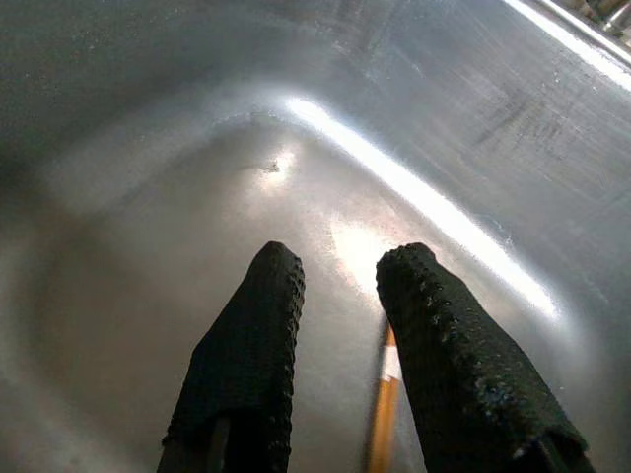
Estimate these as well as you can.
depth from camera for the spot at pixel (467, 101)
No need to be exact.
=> The spot at pixel (467, 101) lies at roughly 31 cm from the camera.
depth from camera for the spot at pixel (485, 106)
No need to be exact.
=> The spot at pixel (485, 106) lies at roughly 31 cm from the camera.
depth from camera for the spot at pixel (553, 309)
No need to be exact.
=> The spot at pixel (553, 309) lies at roughly 34 cm from the camera.
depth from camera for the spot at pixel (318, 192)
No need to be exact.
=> The spot at pixel (318, 192) lies at roughly 35 cm from the camera.
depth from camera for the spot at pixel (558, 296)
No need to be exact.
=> The spot at pixel (558, 296) lies at roughly 34 cm from the camera.
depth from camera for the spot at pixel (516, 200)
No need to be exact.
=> The spot at pixel (516, 200) lies at roughly 34 cm from the camera.
